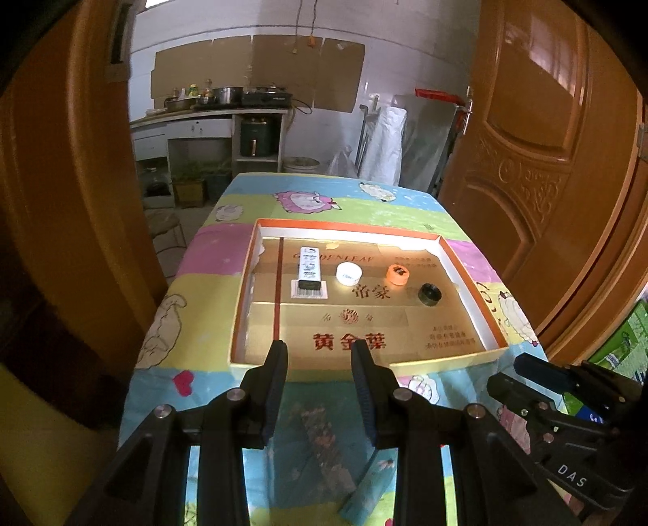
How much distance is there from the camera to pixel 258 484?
0.450 ft

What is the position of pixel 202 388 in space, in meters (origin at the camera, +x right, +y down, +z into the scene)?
(-0.105, 0.093, 0.188)

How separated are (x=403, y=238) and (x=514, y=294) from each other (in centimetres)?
50.6

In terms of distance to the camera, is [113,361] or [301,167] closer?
[113,361]

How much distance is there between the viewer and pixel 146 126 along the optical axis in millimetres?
1138

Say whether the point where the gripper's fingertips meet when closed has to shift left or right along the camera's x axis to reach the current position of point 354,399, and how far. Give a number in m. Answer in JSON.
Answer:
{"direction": "right", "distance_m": 0.029}

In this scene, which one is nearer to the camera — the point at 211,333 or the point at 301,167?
the point at 211,333

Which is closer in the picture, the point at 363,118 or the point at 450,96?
the point at 450,96

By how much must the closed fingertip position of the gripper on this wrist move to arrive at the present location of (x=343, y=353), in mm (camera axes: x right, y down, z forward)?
(22, 35, 107)

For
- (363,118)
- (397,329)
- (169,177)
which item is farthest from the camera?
(363,118)

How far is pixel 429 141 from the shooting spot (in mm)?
1263

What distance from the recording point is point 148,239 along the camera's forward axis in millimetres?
222

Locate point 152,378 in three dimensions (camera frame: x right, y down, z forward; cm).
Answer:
(-15.9, 8.9, 18.1)

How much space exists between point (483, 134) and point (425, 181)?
633mm

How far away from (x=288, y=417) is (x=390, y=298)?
0.182m

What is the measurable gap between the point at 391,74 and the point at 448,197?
1382 millimetres

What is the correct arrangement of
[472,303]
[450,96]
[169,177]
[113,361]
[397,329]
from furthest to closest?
[169,177] > [450,96] > [472,303] > [397,329] > [113,361]

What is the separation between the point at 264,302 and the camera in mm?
266

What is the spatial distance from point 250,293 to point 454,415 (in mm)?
242

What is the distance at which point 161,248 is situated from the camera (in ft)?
4.140

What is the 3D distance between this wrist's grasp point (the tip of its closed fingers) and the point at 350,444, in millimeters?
110

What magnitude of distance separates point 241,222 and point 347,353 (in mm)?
277

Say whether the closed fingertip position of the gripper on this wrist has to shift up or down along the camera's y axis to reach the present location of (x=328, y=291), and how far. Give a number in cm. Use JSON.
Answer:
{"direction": "up", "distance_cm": 2.5}

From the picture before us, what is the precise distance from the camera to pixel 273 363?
0.101 m

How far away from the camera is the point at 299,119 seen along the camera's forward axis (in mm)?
1665

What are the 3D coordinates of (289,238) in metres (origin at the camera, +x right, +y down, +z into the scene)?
(-0.048, -0.065, 0.364)

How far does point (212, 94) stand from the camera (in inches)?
48.66
